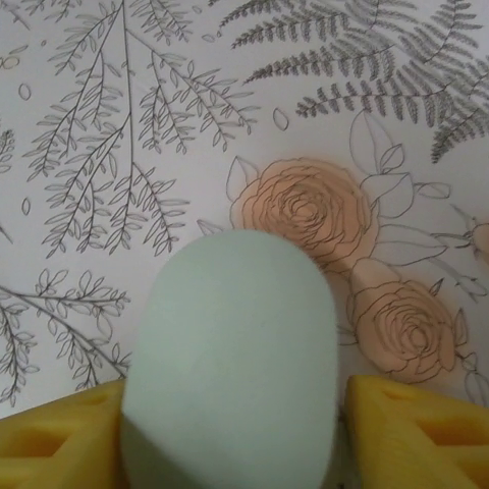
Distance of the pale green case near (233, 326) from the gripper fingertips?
My estimate: 25 mm.
